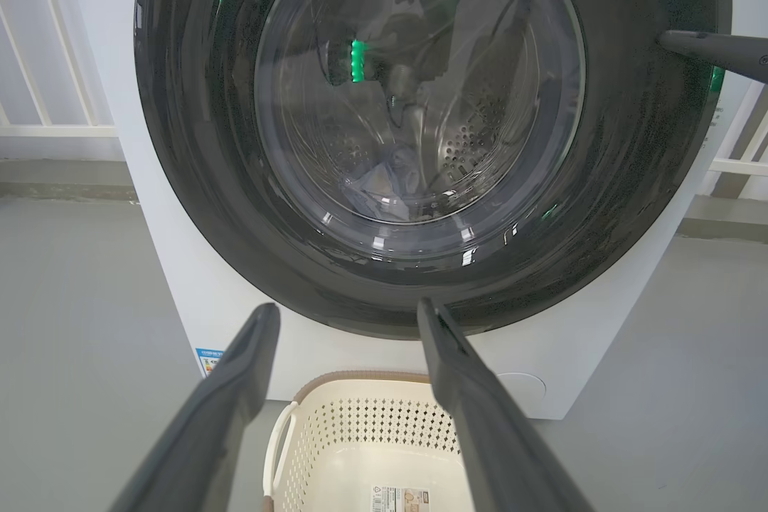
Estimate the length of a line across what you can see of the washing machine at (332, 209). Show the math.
Real span ≈ 55.9 cm
Edges: (142, 209), (685, 209)
Apparent span = 685 − 142 = 543 px
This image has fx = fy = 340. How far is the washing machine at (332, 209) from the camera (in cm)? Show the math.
Distance = focal length × real span ÷ apparent span = 340 × 55.9 ÷ 543 = 35.0 cm
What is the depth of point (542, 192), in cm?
31.6
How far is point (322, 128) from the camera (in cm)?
33.8
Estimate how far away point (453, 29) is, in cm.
27.7
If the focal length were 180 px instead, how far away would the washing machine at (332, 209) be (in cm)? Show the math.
Distance = focal length × real span ÷ apparent span = 180 × 55.9 ÷ 543 = 18.5 cm
